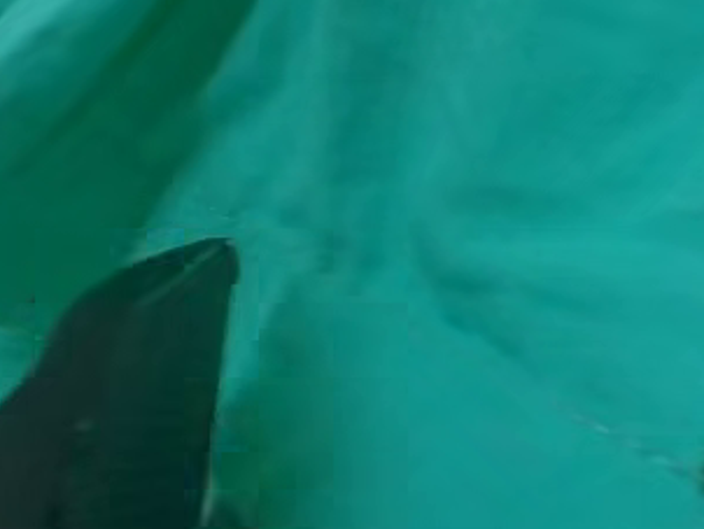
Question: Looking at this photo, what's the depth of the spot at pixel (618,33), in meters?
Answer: approx. 0.09 meters

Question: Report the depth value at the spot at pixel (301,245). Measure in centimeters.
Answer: approx. 10 centimeters

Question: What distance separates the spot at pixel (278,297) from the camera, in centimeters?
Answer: approx. 10 centimeters

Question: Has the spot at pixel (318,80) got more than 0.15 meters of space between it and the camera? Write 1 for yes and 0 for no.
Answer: 0

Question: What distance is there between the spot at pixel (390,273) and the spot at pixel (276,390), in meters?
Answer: approx. 0.02 meters

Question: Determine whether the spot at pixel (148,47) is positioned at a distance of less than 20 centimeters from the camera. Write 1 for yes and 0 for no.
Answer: 1

